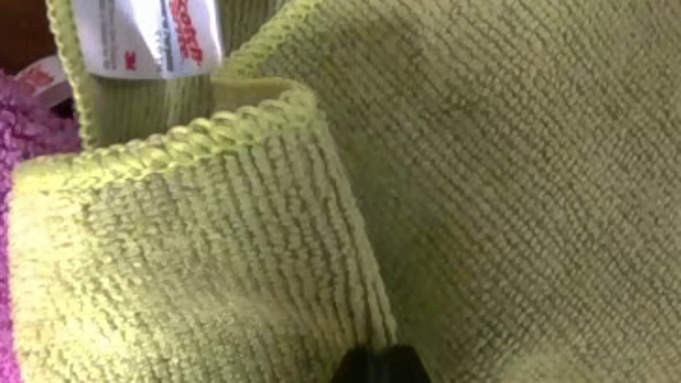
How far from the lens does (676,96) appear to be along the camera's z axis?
0.366 feet

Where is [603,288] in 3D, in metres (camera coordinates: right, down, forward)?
(0.049, 0.018, 0.112)

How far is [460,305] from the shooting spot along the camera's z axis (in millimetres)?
113

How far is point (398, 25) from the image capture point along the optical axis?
4.42 inches

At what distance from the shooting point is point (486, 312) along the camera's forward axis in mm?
113

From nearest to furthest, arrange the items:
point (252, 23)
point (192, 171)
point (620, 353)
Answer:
point (192, 171), point (620, 353), point (252, 23)

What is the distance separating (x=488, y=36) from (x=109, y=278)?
7.7cm

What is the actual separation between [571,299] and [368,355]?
4.5 cm

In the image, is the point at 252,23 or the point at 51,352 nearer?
the point at 51,352

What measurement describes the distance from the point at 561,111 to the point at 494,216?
23 millimetres

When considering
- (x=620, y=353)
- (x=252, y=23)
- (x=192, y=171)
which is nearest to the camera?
(x=192, y=171)

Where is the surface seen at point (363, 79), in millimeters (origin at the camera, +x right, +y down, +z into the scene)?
(4, -21, 114)

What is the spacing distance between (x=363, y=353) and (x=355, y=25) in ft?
0.196

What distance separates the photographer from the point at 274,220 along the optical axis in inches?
3.75

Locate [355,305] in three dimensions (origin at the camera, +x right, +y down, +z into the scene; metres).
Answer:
(0.003, 0.018, 0.099)

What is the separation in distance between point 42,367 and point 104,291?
0.017 metres

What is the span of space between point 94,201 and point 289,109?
32 mm

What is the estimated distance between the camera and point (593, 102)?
111mm

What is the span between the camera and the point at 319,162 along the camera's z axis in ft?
0.313

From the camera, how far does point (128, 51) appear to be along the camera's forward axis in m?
0.133

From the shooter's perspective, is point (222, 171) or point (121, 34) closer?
point (222, 171)

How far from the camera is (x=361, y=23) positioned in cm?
11.3
